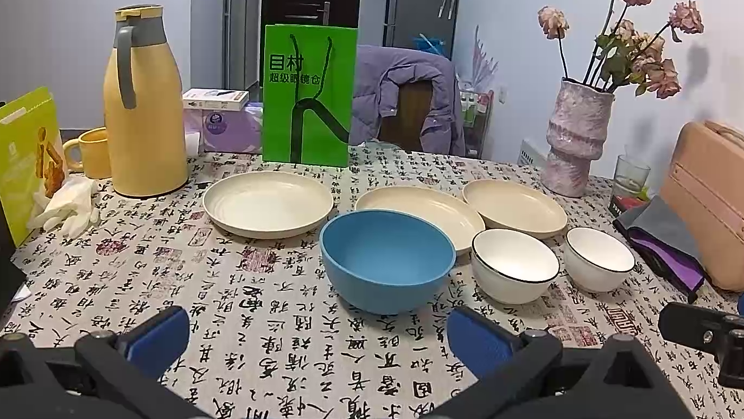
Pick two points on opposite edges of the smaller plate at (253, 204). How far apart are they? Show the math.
Actual size ≈ 20.8 cm
Edge pixels: (202, 204), (333, 204)
Size in pixels = 333 − 202 = 131 px
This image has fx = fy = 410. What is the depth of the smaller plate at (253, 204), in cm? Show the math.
Depth = focal length × actual size ÷ size in pixels = 410 × 20.8 ÷ 131 = 65.1 cm
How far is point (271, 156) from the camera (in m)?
0.83
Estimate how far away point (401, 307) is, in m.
0.41
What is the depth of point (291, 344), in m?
0.40
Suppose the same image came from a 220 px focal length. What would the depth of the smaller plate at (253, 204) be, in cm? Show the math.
Depth = focal length × actual size ÷ size in pixels = 220 × 20.8 ÷ 131 = 34.9 cm
